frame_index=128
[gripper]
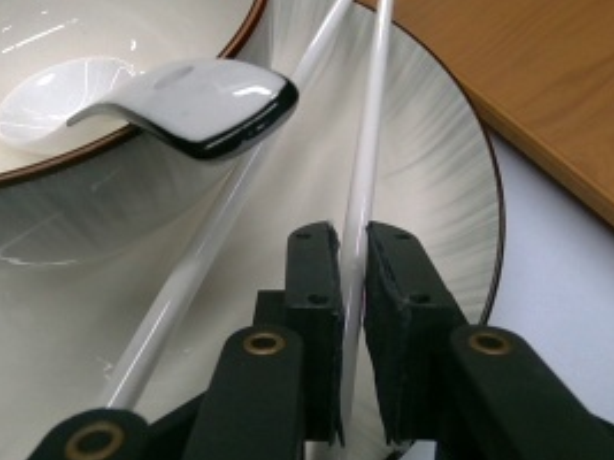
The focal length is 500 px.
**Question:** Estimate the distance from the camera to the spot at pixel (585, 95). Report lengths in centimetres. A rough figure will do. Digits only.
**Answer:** 18

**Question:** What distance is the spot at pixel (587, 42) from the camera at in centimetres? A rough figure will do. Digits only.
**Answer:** 19

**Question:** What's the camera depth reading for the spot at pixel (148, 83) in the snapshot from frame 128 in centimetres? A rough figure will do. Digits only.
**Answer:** 7

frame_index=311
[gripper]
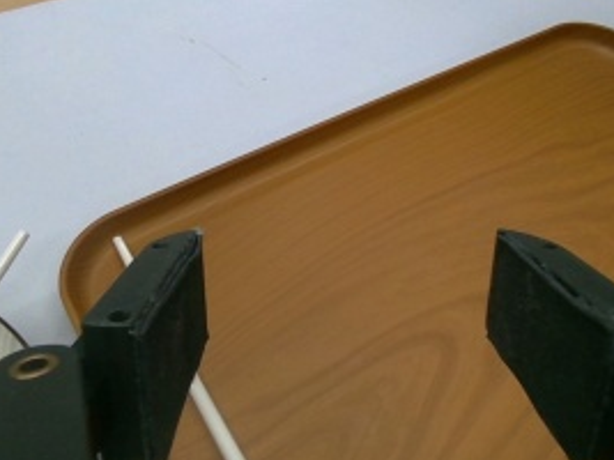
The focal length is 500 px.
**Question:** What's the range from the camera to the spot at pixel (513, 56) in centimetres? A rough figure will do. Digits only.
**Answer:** 33

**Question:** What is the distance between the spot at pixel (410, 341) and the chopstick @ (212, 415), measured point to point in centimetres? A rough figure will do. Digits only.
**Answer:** 8

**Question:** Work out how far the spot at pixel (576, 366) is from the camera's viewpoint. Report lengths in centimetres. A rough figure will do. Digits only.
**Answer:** 8

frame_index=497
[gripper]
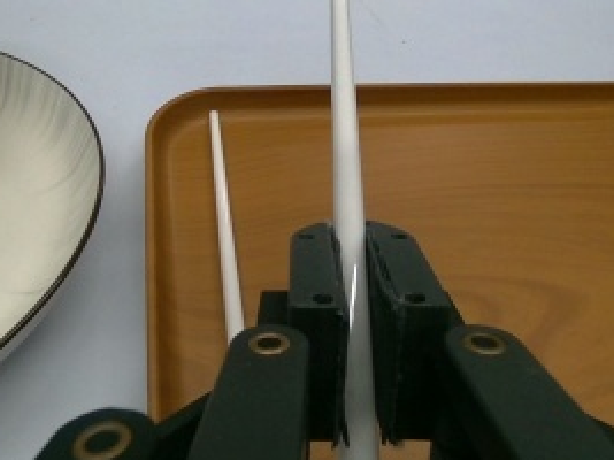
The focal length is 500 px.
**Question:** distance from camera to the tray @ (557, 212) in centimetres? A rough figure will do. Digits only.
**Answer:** 22

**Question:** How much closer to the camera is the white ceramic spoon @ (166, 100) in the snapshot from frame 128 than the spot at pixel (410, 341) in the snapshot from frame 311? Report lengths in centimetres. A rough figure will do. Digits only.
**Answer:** 13

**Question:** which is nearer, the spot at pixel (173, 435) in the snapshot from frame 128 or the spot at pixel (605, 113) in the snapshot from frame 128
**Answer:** spot at pixel (173, 435) in the snapshot from frame 128

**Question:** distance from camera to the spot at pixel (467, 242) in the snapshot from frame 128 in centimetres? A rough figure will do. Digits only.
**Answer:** 13

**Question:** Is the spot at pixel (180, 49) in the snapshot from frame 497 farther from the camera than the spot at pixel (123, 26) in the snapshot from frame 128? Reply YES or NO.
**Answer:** YES

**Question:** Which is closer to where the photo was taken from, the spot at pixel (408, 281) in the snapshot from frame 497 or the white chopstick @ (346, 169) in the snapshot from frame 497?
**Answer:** spot at pixel (408, 281) in the snapshot from frame 497

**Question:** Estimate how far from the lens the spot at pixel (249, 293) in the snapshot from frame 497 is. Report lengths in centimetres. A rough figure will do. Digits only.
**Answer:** 17

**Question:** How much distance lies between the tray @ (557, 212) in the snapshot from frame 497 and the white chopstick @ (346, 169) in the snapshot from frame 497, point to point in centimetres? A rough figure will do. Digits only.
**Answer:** 14

